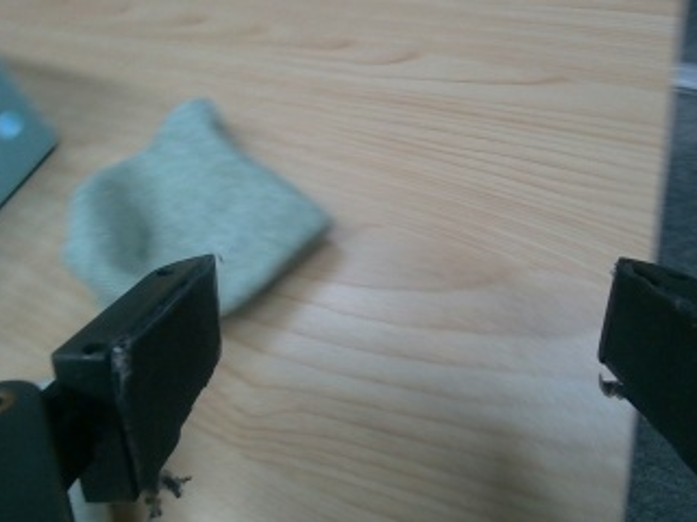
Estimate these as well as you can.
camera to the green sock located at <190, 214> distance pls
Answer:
166 millimeters
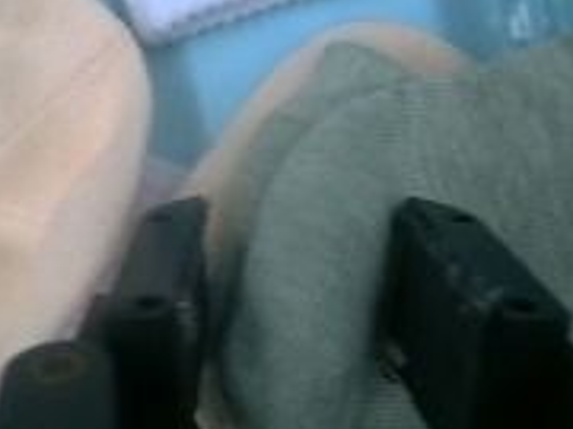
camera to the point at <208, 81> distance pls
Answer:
125 millimeters
